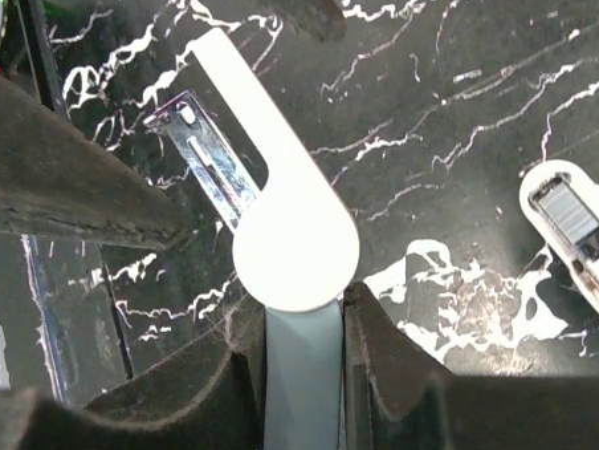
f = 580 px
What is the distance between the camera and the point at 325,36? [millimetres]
106

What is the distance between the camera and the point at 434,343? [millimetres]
254

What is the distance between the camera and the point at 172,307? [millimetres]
343

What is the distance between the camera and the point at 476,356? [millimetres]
243

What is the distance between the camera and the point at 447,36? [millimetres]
253

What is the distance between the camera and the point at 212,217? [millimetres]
327

